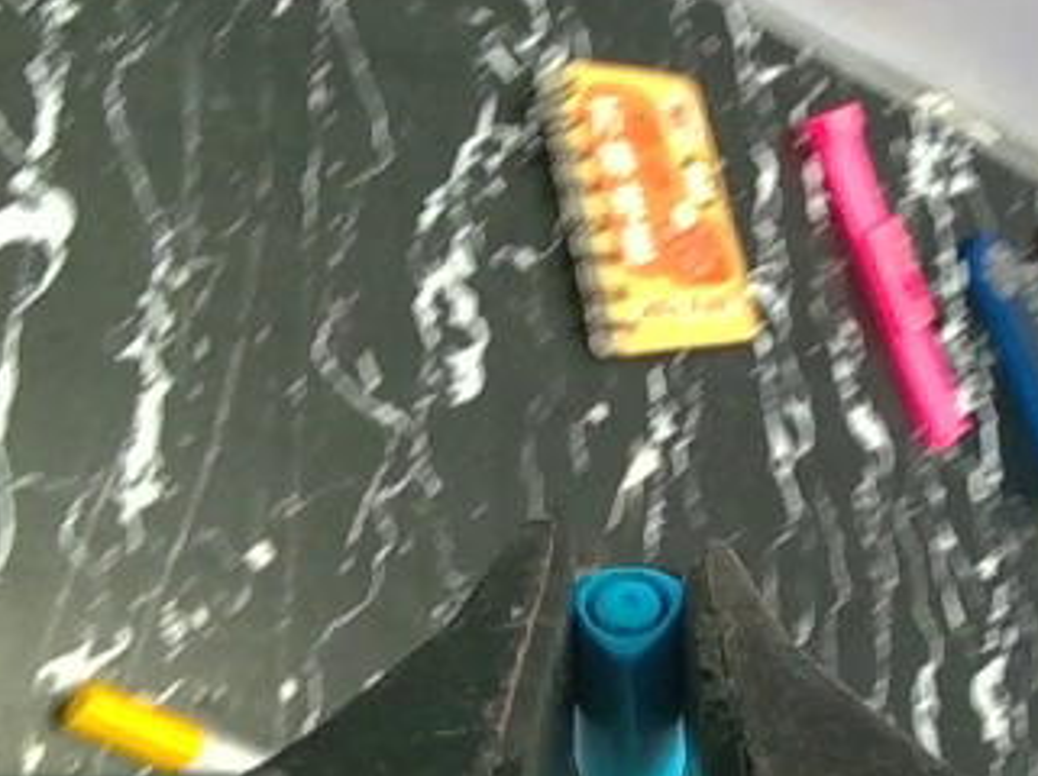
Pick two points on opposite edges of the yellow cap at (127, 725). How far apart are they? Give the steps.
True size: about 3.2 cm
Opposite edges: (70, 700), (197, 756)
Apparent size = sqrt((197 - 70)^2 + (756 - 700)^2) = 139 px
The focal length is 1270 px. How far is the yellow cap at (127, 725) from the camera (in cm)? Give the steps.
Depth = focal length * true size / apparent size = 1270 * 3.2 / 139 = 29.2 cm
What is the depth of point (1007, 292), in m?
0.64
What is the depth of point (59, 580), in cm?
29.7
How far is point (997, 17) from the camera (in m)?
0.61
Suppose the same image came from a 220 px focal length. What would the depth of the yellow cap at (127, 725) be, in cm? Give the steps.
Depth = focal length * true size / apparent size = 220 * 3.2 / 139 = 5.1 cm
